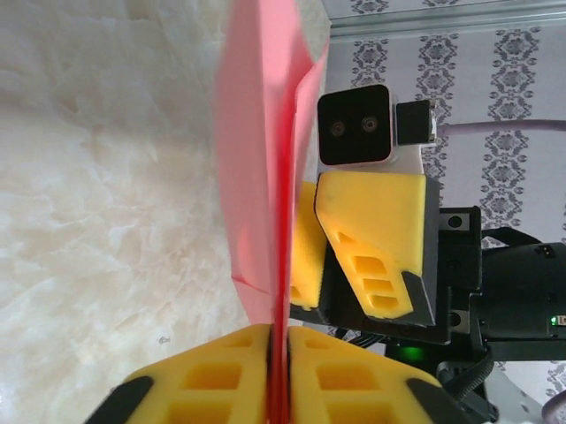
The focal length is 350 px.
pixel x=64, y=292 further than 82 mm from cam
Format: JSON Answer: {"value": true}
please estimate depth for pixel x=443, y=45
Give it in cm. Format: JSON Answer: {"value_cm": 68.5}
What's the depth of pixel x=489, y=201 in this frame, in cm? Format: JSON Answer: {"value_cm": 64.7}
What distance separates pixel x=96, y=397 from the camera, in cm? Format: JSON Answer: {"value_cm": 21.8}
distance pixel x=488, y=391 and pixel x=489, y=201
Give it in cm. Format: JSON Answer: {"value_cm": 48.9}
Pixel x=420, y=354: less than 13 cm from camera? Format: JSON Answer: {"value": false}
